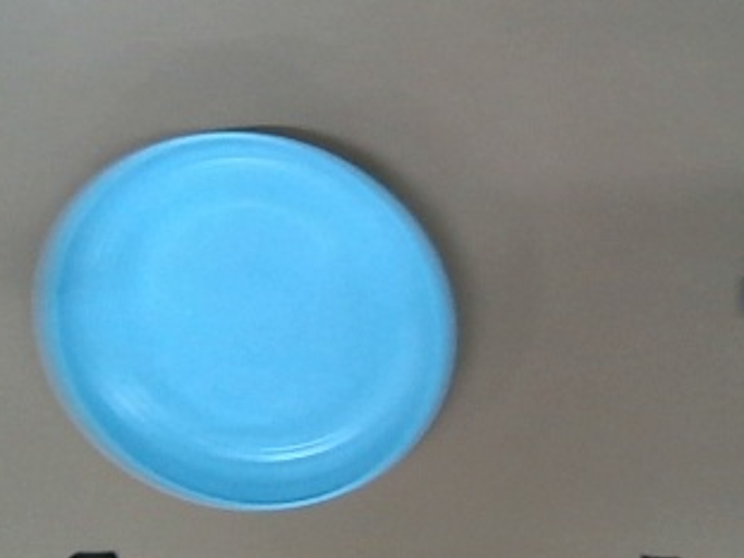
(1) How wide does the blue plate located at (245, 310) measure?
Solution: about 203 millimeters
